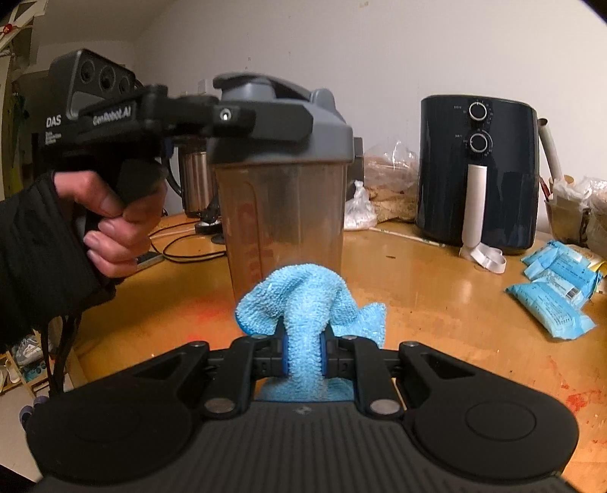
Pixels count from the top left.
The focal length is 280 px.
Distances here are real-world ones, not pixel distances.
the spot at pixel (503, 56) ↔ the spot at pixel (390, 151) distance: 550 mm.
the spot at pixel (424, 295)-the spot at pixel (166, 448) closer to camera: The spot at pixel (166, 448).
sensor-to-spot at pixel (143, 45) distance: 1686 mm.
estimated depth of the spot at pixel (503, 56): 542 mm.
